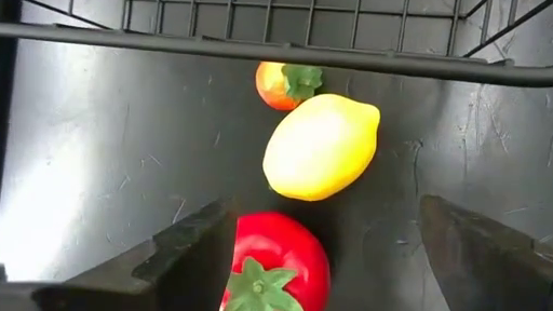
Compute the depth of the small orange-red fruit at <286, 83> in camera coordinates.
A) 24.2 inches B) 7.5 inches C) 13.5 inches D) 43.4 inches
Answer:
B)
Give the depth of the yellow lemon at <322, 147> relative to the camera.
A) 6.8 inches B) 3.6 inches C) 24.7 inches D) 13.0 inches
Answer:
A)
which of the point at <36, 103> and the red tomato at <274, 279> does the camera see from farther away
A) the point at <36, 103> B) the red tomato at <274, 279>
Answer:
A)
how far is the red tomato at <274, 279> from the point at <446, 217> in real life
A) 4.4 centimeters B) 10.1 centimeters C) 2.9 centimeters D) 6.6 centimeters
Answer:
B)
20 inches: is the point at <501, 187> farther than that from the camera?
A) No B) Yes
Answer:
A)
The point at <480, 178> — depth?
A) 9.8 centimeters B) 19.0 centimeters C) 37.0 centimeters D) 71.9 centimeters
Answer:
B)
